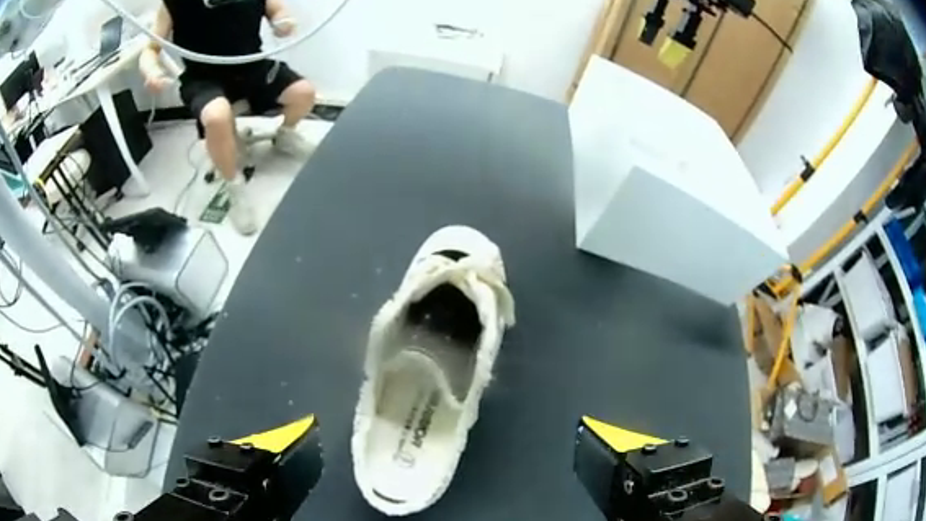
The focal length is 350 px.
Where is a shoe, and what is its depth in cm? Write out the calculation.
Pixel: (435, 342)
Opposite edges: (368, 347), (482, 392)
Span in pixels = √((482 - 368)² + (392 - 347)²) = 123 px
Physical span ≈ 8.2 cm
Distance from the camera = focal length × physical span / span in pixels = 350 × 8.2 / 123 = 23.3 cm
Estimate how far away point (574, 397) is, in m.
0.317
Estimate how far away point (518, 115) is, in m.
0.545
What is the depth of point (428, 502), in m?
0.213
